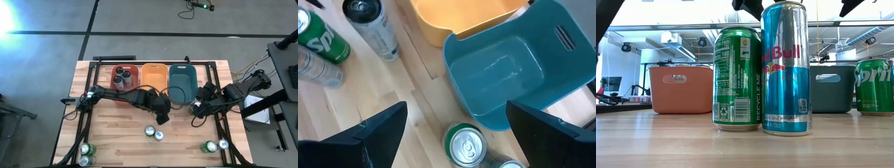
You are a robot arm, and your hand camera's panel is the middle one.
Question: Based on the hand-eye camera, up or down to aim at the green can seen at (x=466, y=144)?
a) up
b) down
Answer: b

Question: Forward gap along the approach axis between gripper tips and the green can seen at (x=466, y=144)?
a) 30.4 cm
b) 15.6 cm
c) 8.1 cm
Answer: c

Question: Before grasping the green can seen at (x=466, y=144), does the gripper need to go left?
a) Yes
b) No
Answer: b

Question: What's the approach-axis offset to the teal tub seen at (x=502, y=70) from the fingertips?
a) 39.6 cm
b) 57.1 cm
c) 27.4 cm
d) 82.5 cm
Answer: c

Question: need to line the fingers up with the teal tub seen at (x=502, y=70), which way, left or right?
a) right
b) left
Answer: a

